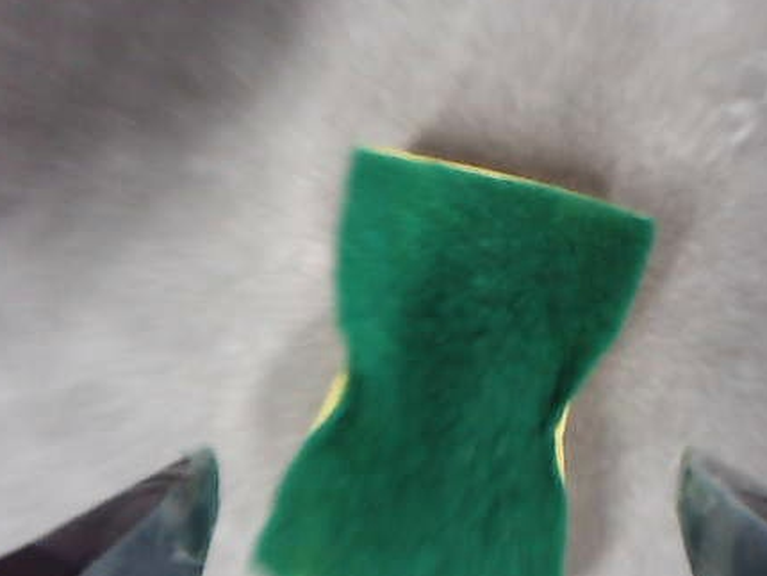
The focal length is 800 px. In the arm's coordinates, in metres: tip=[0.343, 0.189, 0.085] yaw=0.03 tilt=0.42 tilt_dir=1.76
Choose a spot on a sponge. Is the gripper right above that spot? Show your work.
Sponge: pixel (489, 282)
Going straight down, the gripper lands at: (458, 445)
Offset right in the picture ≈ 0.006 m
Offset up in the picture ≈ 0.034 m
Picture right, in the arm's axes = (cos(yaw), sin(yaw)) = (cos(0.03), sin(0.03)) = (1.000, 0.030)
Picture up, in the arm's axes = (-sin(yaw), cos(yaw)) = (-0.030, 1.000)
Move = offset right × picture right + offset up × picture up = 0.006 × (1.000, 0.030) + 0.034 × (-0.030, 1.000) = (0.005, 0.034) m
Target = tip + move = (0.343, 0.189) + (0.005, 0.034) = (0.348, 0.223) m
Distance to move = √(0.005² + 0.034²) = 0.034 m
Lined up (within 0.02 m)? 0.034 ≥ 0.02, so no
